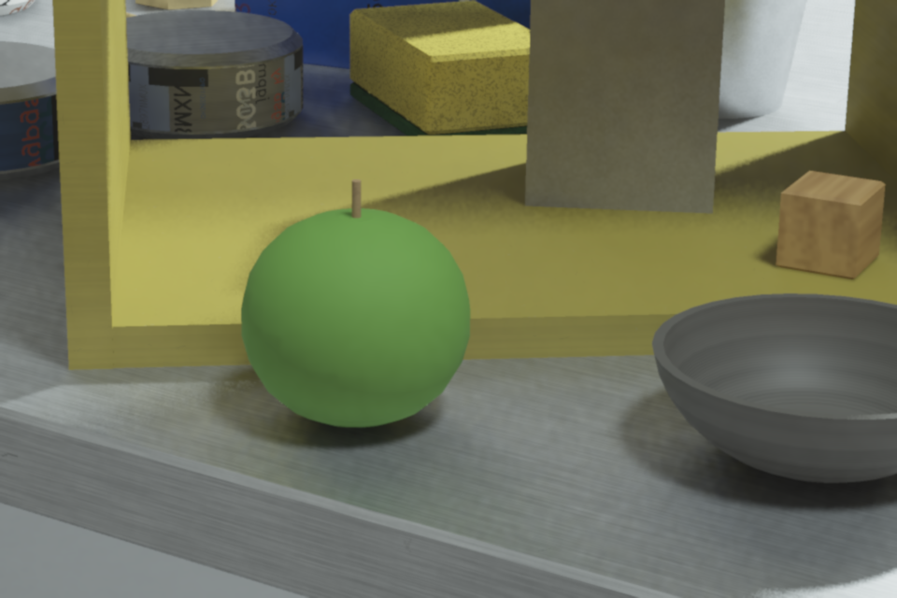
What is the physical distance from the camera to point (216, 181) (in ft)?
2.565

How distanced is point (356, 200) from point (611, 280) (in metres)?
0.121

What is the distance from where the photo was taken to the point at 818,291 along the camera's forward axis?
2.244ft

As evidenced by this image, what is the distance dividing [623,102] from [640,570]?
24.9 cm

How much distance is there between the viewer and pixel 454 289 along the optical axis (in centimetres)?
59.7

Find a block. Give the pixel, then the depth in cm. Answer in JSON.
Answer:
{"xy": [830, 224], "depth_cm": 69.2}

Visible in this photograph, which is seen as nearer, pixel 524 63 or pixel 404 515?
pixel 404 515

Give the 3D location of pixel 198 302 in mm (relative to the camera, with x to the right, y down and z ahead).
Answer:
(-74, 1, 667)

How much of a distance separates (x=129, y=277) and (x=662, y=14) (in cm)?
19.5

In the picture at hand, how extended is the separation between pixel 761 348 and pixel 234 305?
0.156 meters

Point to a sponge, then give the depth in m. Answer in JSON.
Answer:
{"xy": [441, 68], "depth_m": 0.858}

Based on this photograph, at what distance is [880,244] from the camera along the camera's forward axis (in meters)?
0.728

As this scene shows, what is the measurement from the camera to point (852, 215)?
0.688 meters

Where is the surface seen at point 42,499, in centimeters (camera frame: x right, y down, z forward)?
(-11.3, 5.6, 62.1)

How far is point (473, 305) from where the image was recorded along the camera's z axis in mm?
668

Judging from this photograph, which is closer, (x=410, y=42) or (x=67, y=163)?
(x=67, y=163)

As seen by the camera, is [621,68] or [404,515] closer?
[404,515]

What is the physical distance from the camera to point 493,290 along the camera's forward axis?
681 millimetres

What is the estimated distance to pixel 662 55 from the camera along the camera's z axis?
739 mm
